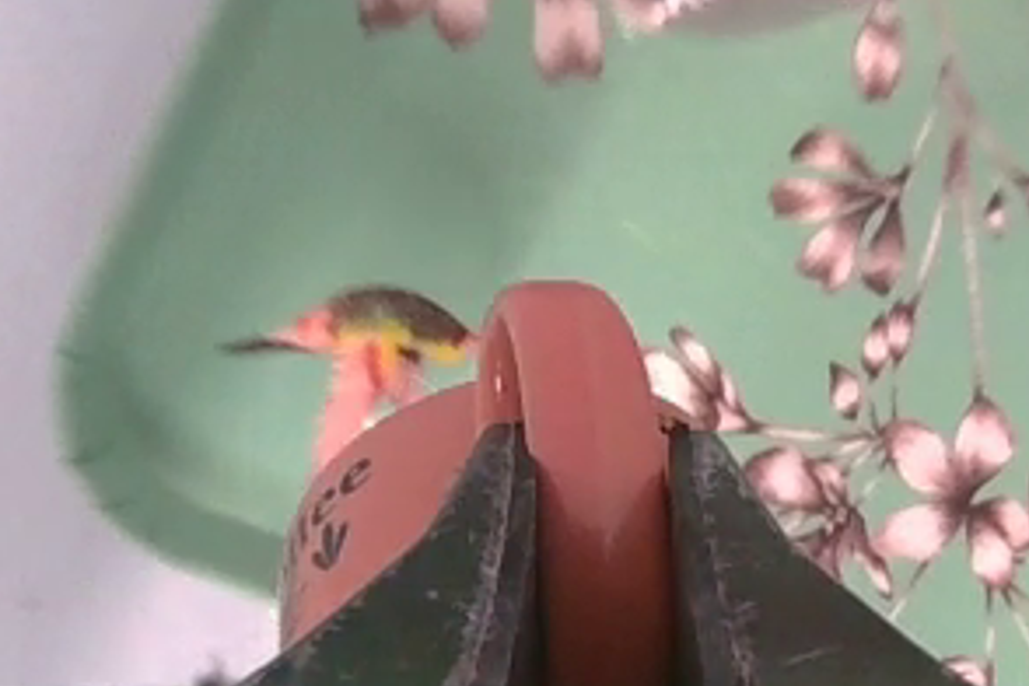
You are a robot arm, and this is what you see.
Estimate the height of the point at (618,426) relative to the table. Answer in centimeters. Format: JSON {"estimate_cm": 19.9}
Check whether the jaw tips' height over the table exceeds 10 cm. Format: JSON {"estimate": true}
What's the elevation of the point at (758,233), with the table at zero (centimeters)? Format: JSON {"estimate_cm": 0.0}
